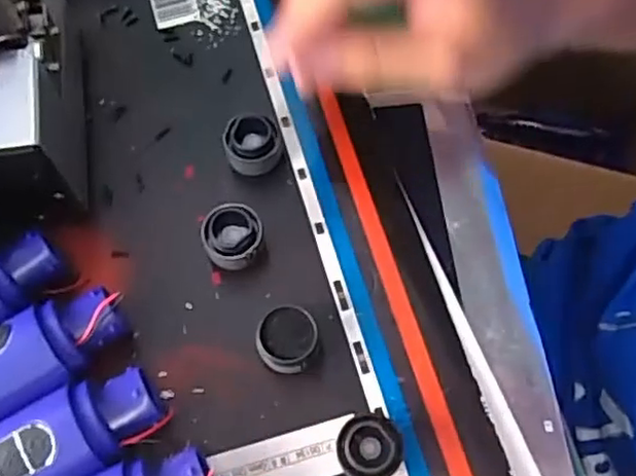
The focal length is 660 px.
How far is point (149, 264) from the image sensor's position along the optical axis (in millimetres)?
342

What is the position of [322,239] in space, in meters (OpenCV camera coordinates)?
(0.002, 0.001, 0.344)

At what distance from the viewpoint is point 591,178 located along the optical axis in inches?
32.91

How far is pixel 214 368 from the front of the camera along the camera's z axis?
321mm

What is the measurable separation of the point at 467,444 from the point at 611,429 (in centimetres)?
12.4

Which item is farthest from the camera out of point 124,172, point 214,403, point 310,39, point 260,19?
point 260,19

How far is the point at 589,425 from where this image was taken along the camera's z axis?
0.41 metres

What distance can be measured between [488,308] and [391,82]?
0.12 meters

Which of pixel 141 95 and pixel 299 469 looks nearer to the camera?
pixel 299 469

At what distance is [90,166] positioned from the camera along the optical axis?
1.158 feet

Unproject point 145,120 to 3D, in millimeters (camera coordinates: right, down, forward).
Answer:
(-95, -65, 364)

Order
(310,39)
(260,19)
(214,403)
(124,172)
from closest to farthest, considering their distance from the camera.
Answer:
1. (310,39)
2. (214,403)
3. (124,172)
4. (260,19)

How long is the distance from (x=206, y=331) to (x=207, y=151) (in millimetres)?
100

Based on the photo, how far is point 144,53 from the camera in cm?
37.8

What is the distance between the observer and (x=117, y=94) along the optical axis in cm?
36.9

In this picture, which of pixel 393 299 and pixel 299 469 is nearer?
pixel 299 469

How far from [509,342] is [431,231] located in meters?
0.07

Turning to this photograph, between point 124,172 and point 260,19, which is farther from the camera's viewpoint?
point 260,19

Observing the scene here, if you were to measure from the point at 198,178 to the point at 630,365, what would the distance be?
0.27m

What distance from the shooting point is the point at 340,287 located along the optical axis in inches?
13.19

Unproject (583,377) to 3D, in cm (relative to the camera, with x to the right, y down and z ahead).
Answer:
(16.6, 8.8, 41.8)

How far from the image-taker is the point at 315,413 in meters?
0.31
